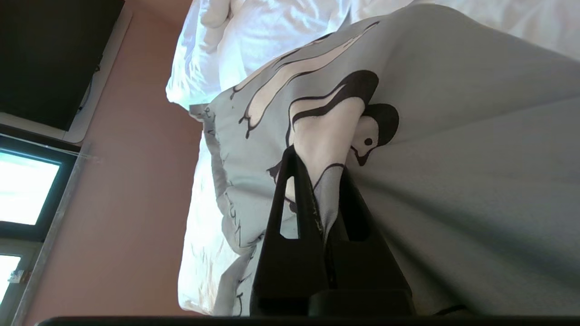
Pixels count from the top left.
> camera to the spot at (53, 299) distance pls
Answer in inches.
62.8 inches
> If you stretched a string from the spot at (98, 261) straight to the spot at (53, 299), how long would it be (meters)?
0.265 meters
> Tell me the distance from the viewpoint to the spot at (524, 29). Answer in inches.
16.4 inches
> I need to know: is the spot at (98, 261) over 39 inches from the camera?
Yes
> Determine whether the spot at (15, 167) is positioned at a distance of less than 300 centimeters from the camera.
Yes
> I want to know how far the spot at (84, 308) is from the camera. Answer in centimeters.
164.8 centimeters
